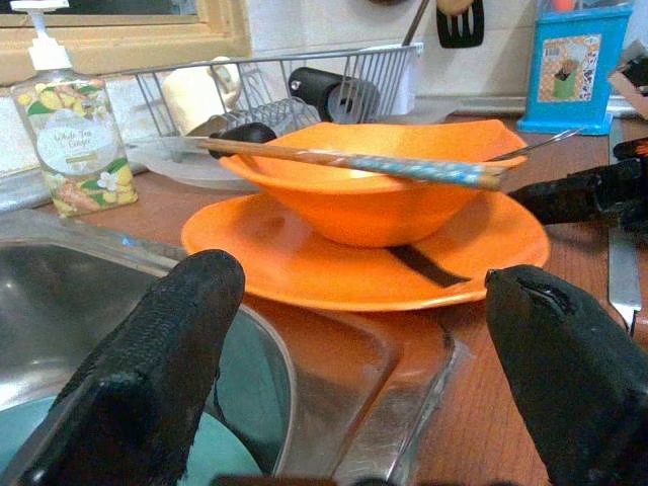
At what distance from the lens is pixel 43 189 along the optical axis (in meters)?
0.431

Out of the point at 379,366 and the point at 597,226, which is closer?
the point at 379,366

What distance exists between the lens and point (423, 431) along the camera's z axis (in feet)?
0.500

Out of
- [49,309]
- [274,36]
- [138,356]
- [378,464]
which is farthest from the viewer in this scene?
[274,36]

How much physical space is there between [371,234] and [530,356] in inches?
6.20

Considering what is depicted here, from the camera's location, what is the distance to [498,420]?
0.156m

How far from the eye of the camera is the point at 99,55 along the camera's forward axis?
0.505 meters

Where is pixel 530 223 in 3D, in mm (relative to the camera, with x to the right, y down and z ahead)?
(127, -12, 255)

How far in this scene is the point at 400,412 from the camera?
0.155m

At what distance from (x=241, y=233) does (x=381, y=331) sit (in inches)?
5.28

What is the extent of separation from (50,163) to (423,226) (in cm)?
34.1

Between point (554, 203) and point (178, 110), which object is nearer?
point (554, 203)

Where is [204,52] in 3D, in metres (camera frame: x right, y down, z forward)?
(-0.193, -0.299, 0.638)

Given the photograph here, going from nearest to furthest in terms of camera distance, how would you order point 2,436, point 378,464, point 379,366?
point 378,464, point 379,366, point 2,436

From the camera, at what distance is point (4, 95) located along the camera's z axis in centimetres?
43.0

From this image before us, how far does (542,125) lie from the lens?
0.563 meters

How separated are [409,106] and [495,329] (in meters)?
0.575

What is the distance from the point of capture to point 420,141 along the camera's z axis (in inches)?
13.01

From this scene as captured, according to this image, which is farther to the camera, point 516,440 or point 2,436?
point 2,436

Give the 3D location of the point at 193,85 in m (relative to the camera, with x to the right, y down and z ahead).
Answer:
(-0.160, -0.189, 0.490)

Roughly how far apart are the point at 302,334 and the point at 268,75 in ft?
2.149

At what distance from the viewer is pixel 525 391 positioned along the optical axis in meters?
0.081

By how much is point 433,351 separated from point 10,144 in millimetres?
488
